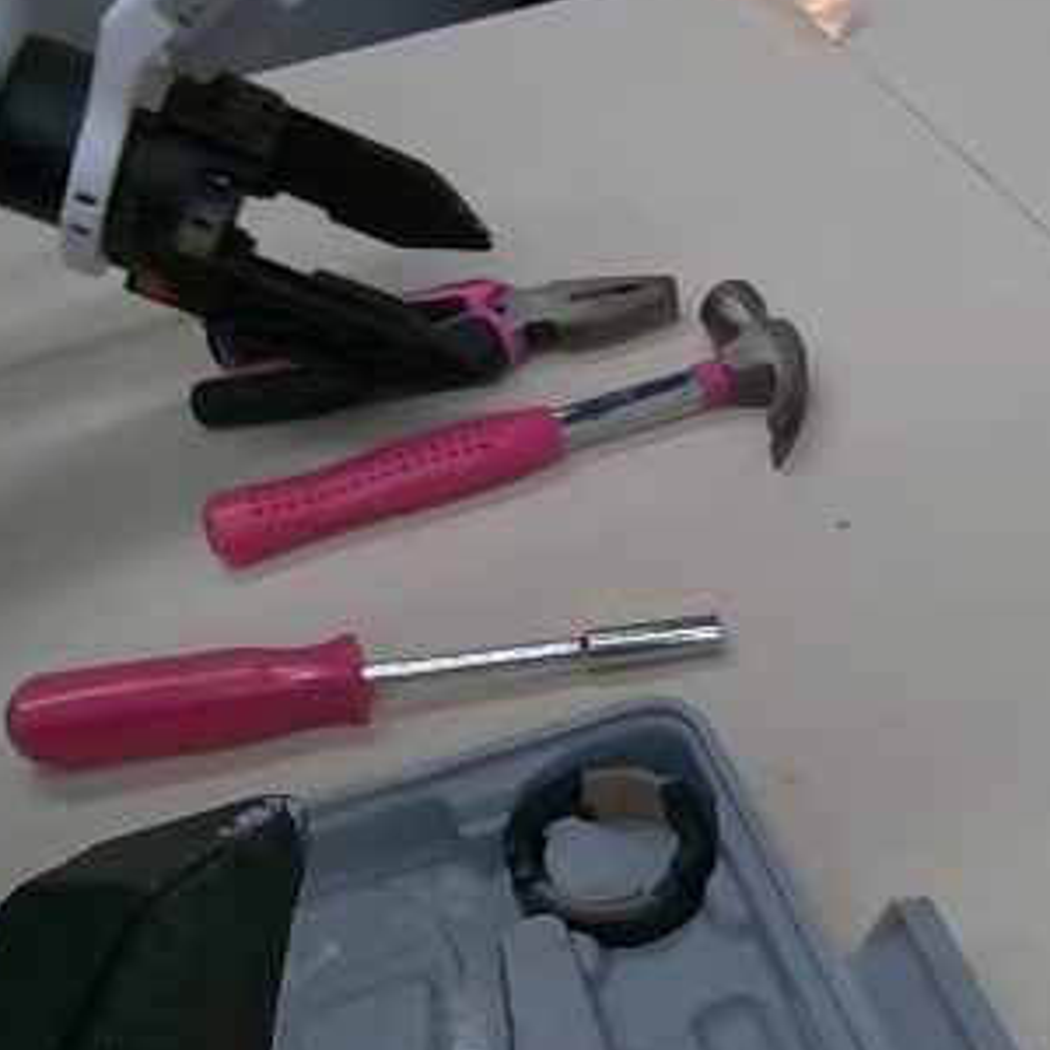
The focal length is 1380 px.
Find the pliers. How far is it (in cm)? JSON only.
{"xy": [498, 323], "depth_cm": 43.9}
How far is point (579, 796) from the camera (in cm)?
29.5
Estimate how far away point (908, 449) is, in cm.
40.0
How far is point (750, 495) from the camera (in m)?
0.395
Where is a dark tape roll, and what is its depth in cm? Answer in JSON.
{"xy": [600, 796], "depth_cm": 29.6}
